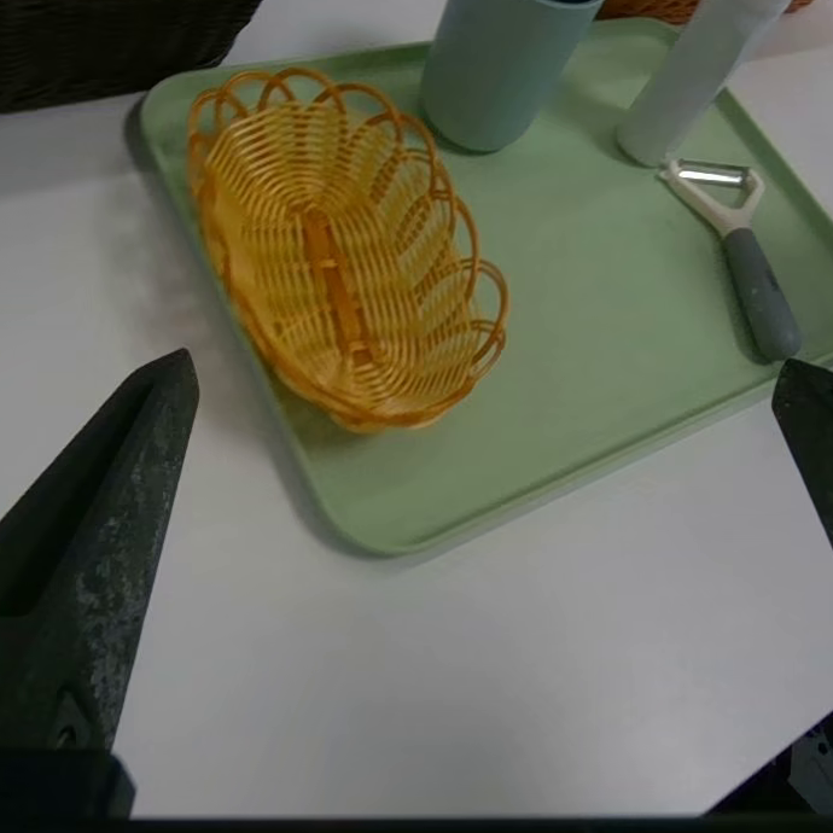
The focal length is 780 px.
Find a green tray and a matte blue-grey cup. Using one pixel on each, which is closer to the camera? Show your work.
Green tray: at (624, 366), depth: about 39.9 cm
Matte blue-grey cup: at (523, 7), depth: about 35.1 cm
Depths: 35.1 < 39.9
Closer to the camera: matte blue-grey cup
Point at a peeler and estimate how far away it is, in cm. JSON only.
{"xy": [683, 173], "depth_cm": 47.4}
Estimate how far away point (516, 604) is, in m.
0.326
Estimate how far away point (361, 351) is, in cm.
34.1
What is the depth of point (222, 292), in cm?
34.7
